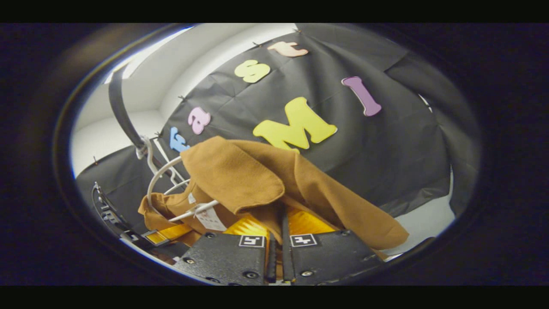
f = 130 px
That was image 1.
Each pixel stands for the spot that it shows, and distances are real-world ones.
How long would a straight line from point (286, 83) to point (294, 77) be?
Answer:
~54 mm.
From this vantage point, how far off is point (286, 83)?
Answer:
~474 mm.
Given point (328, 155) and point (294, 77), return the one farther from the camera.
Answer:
Point (328, 155).
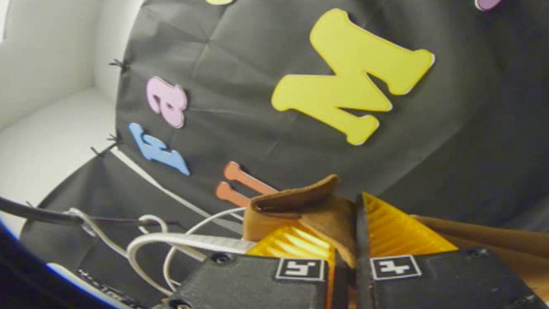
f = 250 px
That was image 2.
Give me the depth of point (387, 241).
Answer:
~93 mm.
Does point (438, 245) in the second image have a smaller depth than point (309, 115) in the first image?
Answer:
Yes.
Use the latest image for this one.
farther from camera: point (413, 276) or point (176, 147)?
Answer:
Point (176, 147).
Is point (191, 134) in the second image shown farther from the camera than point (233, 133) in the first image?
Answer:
Yes.
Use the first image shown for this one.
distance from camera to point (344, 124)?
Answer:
~522 mm.
